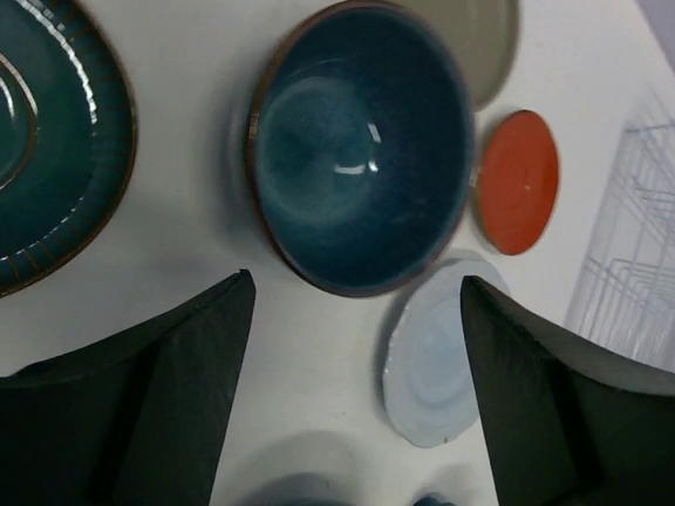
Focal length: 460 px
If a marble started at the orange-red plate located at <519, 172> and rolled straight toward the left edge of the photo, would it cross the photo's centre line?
Yes.
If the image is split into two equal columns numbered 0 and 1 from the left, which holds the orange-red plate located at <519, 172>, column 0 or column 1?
Column 1.
